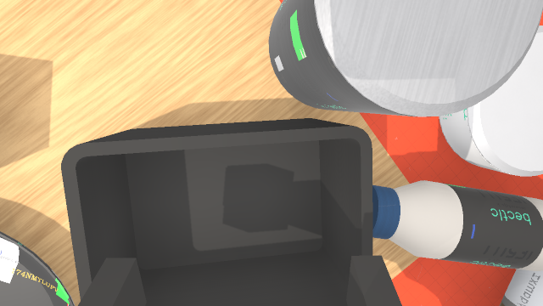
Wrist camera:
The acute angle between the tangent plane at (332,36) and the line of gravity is 45 degrees.
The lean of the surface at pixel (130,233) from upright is 1 degree.
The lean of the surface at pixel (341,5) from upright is 90 degrees.
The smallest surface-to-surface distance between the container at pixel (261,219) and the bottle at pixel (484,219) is 13 millimeters.
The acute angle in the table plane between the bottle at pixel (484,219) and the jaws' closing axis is 11 degrees.
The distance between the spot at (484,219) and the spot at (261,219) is 125 millimeters.
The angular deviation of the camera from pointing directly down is 11 degrees.
